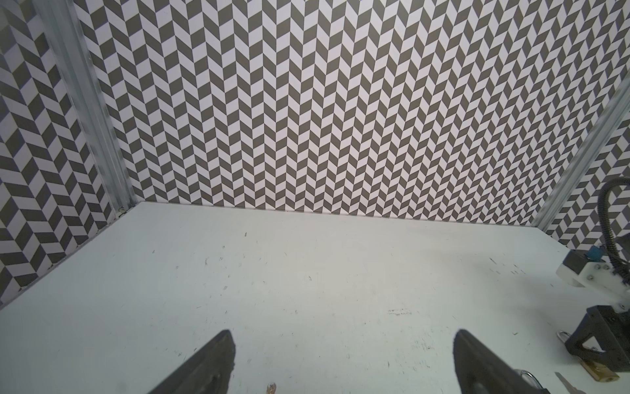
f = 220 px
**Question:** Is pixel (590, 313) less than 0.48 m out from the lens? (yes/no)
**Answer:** yes

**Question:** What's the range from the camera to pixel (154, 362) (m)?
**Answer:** around 0.245 m

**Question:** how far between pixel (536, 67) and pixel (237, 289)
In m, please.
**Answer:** around 0.767 m

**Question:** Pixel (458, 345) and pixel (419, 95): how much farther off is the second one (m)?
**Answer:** around 0.415 m

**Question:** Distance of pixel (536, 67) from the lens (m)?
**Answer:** around 0.508 m

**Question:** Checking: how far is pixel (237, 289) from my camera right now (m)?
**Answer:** around 0.345 m

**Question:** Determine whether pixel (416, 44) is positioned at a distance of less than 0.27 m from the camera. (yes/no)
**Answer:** no

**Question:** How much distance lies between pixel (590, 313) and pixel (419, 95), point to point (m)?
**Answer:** around 0.456 m

